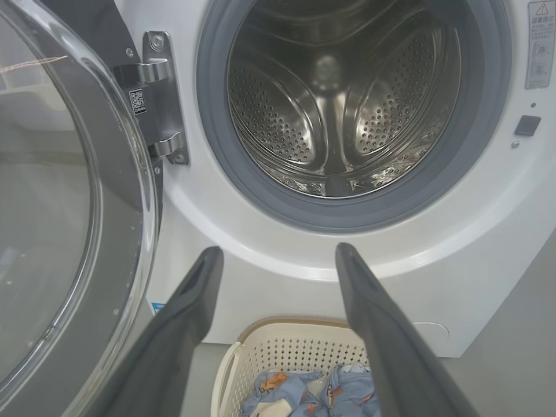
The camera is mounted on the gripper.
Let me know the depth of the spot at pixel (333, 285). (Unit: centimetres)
43.2 cm.

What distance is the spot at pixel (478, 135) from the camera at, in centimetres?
30.4 cm.

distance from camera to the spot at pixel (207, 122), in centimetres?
31.4 cm.

